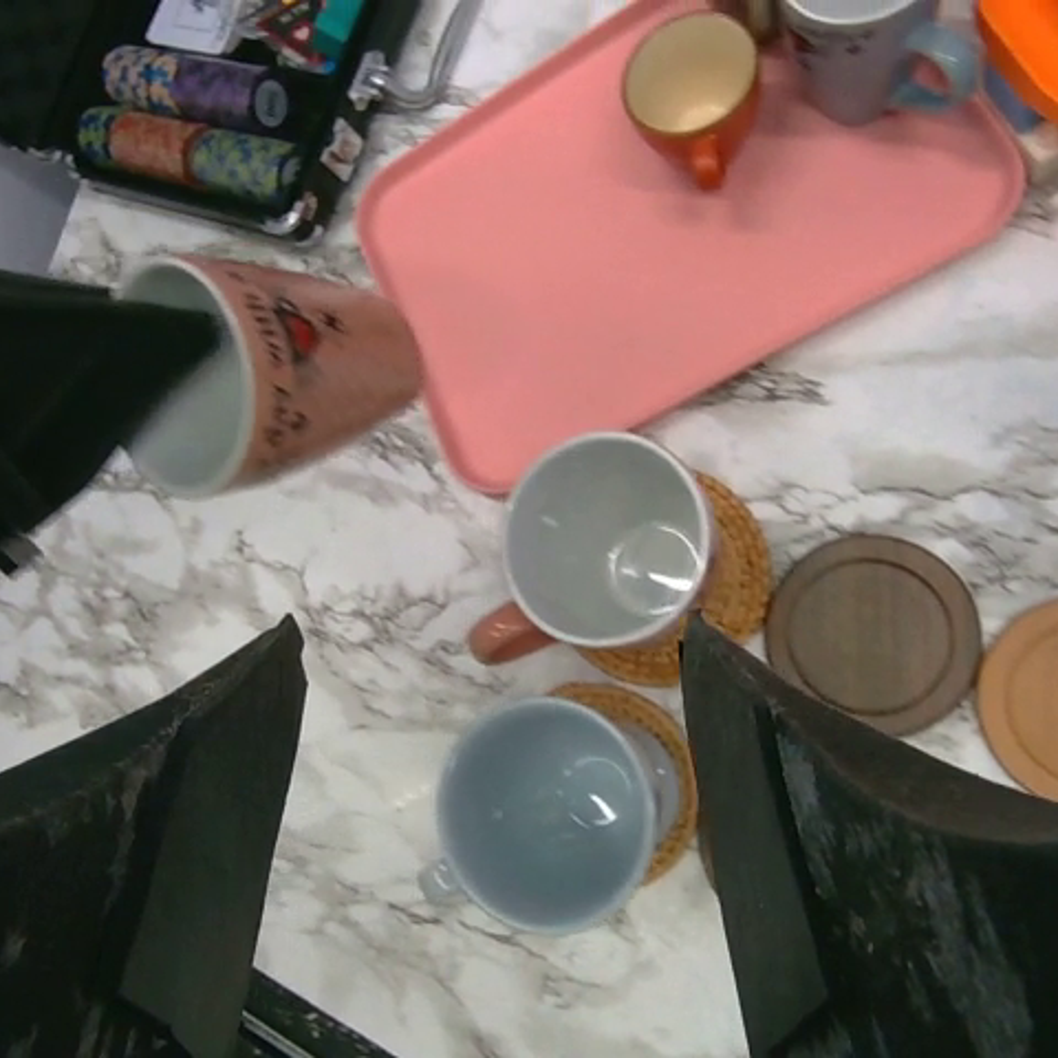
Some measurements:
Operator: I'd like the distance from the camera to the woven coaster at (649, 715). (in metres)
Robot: Approximately 0.412 m.
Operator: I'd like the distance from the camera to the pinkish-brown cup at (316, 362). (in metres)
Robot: Approximately 0.248 m.
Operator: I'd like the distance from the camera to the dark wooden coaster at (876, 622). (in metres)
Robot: Approximately 0.382 m.
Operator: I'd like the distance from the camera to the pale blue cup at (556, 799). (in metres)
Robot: Approximately 0.381 m.
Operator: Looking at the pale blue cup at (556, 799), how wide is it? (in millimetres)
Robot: It's about 85 mm across.
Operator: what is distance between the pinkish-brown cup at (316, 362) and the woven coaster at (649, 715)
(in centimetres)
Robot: ~24.3 cm
